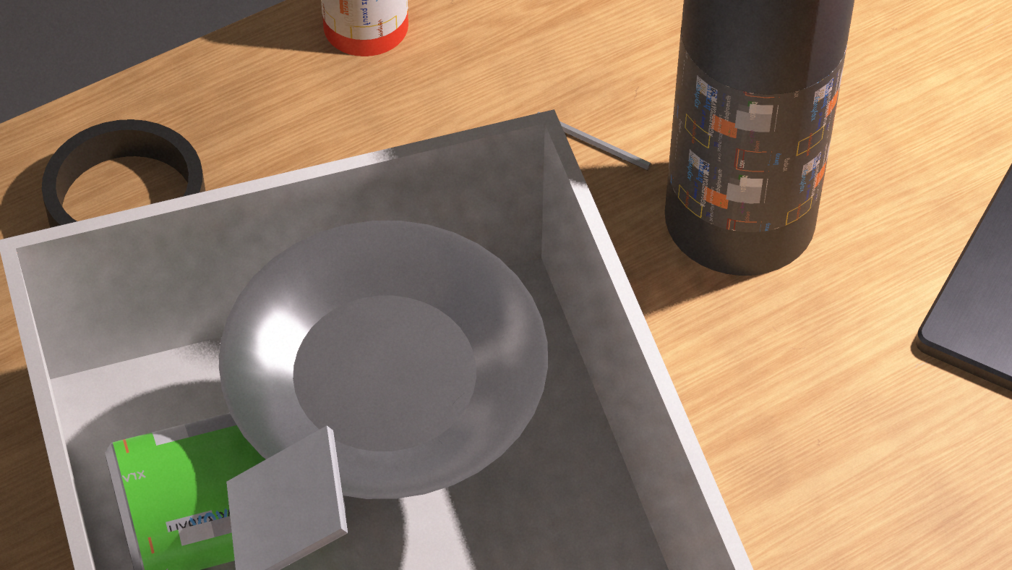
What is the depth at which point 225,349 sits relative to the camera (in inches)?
47.18

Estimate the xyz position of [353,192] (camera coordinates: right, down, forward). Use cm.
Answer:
(-8.1, -4.9, 126.0)

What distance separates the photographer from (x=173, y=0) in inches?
109.87

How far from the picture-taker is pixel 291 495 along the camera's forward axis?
114.0 centimetres

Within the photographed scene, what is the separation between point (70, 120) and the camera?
56.00 inches

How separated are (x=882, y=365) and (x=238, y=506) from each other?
1.246 feet

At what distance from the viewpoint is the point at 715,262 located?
1.349 m

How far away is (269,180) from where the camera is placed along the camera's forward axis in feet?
4.066

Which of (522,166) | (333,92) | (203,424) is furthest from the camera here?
(333,92)

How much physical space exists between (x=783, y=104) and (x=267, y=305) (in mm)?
287

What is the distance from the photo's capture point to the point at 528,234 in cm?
133.6

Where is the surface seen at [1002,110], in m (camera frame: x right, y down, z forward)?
(0.299, -0.105, 1.430)

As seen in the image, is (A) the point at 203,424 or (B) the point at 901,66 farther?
(B) the point at 901,66

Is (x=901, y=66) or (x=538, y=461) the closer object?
(x=538, y=461)

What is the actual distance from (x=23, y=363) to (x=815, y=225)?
45.4cm

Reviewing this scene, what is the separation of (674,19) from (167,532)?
1.621 feet

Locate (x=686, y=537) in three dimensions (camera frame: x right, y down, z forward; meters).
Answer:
(0.090, 0.125, 1.178)

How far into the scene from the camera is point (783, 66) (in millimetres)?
1213

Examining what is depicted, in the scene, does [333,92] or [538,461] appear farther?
[333,92]

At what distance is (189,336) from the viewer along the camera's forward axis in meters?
1.314

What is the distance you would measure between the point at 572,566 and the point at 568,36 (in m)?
0.378

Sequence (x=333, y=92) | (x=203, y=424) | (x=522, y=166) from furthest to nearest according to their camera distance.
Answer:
(x=333, y=92) → (x=522, y=166) → (x=203, y=424)

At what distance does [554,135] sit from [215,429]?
0.238 meters
